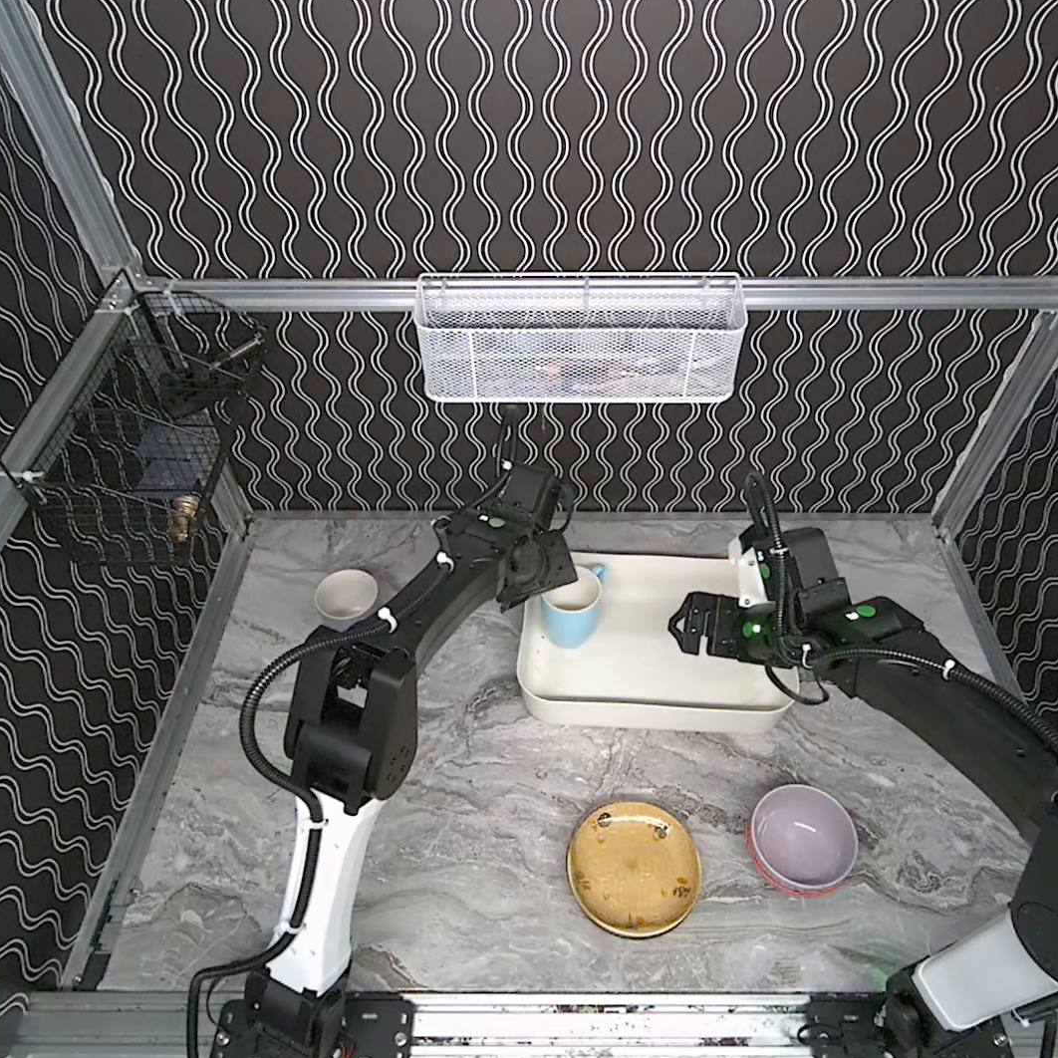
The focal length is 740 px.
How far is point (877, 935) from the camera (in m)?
0.826
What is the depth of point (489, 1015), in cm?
78.3
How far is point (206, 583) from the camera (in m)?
1.193
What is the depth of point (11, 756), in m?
0.750
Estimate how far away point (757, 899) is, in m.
0.849
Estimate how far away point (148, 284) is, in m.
0.933
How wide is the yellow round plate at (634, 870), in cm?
15.2
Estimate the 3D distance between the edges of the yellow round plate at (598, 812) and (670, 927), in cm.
14.5
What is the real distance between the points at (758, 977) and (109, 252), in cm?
112.0
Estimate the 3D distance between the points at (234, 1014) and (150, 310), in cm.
82.9
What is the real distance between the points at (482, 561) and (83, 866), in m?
0.631
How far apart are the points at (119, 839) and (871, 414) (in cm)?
119.2
